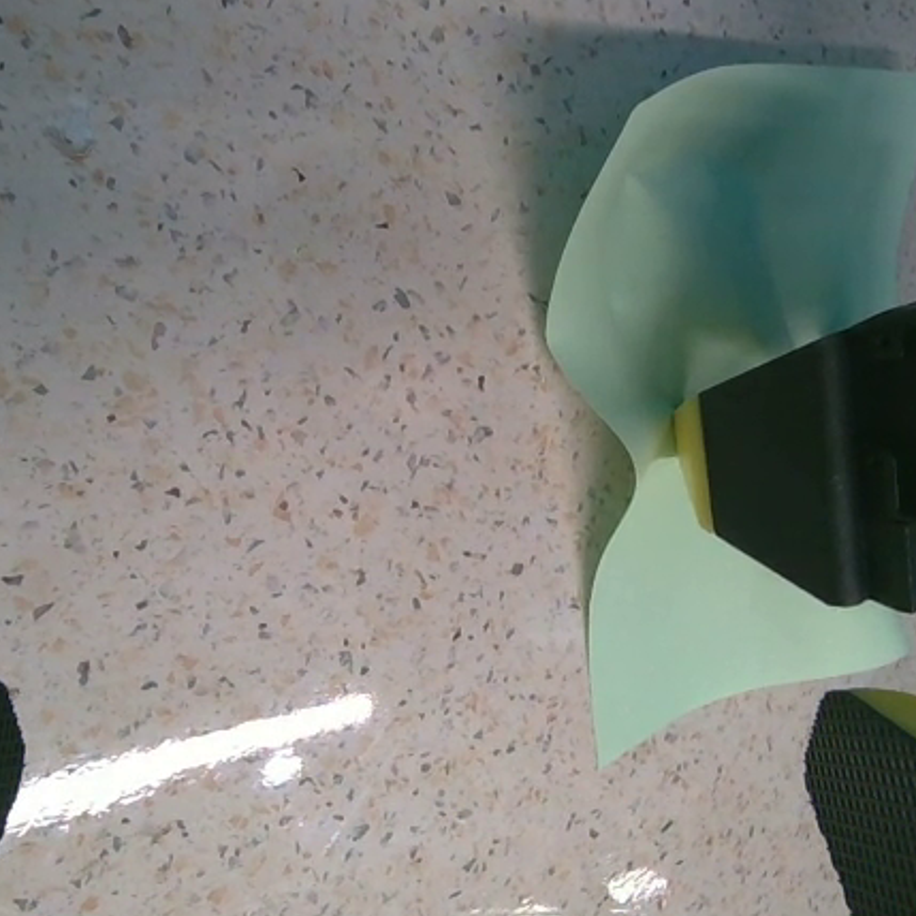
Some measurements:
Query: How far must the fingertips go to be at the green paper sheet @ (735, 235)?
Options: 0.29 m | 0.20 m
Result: 0.20 m
